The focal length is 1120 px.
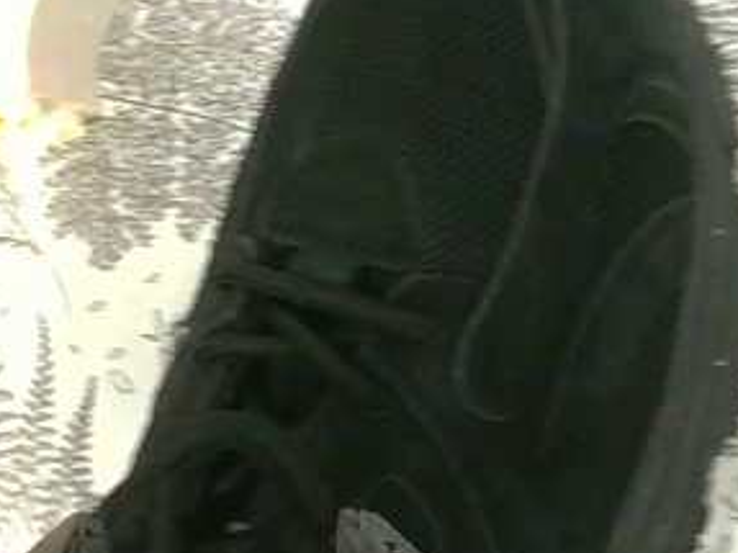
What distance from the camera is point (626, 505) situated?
20.7cm

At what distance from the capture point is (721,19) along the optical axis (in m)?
0.246

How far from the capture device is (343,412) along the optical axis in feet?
0.624

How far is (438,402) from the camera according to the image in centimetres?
19.0

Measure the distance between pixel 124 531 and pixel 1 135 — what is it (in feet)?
0.619

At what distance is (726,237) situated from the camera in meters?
0.220

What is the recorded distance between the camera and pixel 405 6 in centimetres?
20.6

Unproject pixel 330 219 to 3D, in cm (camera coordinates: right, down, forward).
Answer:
(-0.7, -1.0, 20.1)

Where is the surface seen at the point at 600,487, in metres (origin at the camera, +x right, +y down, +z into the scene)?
(0.041, 0.038, 0.203)

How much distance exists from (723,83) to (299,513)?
0.117m

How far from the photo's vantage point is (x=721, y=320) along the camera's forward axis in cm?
21.9

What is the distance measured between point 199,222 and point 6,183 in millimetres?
76

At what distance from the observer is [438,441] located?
190 millimetres

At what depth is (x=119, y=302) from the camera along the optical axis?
31.2 cm

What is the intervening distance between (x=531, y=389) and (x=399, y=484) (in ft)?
0.092

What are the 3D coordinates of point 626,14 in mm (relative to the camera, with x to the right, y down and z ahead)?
(43, -45, 205)

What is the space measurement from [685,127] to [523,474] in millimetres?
70

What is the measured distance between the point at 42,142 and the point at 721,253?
0.202 meters
